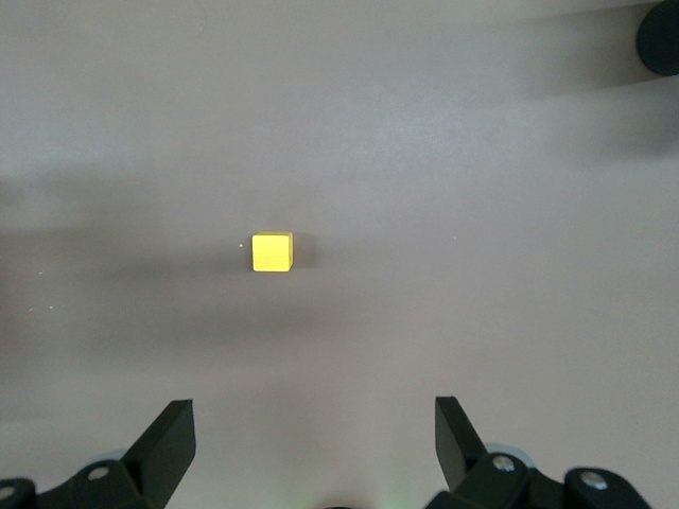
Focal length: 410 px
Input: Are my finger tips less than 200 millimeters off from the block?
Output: Nope.
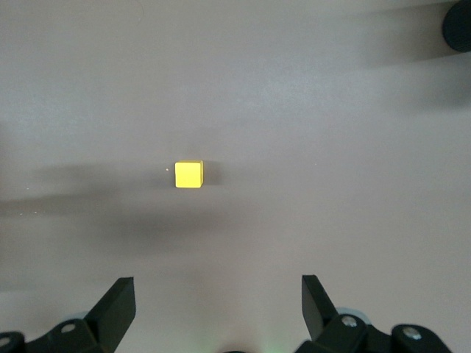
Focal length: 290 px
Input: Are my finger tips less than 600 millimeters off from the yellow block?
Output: Yep.
